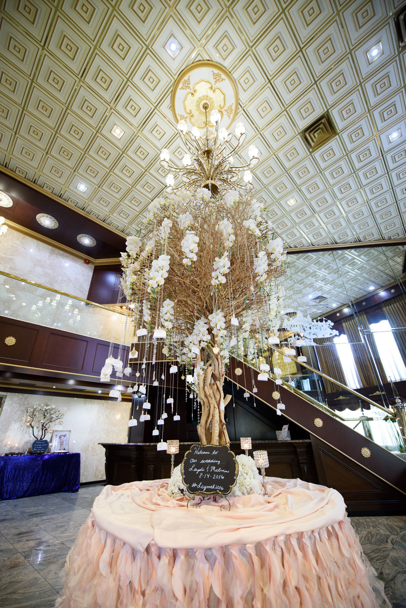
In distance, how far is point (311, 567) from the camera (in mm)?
1207

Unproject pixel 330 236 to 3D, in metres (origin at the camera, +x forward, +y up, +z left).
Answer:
(5.88, 1.56, -2.95)

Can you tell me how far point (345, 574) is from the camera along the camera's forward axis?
52.1 inches

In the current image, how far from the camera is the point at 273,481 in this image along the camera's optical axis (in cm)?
213

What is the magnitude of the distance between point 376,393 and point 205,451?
5040 millimetres

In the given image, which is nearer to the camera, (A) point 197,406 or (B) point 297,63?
(B) point 297,63

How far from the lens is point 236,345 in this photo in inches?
105

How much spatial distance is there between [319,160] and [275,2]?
6.94 ft

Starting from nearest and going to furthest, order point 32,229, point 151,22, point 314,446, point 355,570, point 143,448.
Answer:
point 355,570 → point 151,22 → point 314,446 → point 143,448 → point 32,229

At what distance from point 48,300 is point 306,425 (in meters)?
5.92

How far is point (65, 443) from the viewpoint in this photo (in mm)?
8867

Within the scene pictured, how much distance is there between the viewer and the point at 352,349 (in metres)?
5.64

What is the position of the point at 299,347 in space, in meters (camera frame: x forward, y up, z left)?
(5.63, -0.98, -2.13)

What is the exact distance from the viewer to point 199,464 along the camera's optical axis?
5.30 ft

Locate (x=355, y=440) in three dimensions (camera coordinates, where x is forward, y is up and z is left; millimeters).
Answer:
(4074, -2193, -2445)

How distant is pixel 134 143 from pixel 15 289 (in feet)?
12.8

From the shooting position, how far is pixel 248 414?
5270 millimetres

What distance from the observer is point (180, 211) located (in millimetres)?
2184

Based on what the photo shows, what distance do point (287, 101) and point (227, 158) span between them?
195cm

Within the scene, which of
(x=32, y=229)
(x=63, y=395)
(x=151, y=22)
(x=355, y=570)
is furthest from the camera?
(x=63, y=395)

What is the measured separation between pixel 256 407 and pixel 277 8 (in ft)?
19.9

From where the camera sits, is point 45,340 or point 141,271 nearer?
point 141,271

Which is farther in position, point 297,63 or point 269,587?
point 297,63
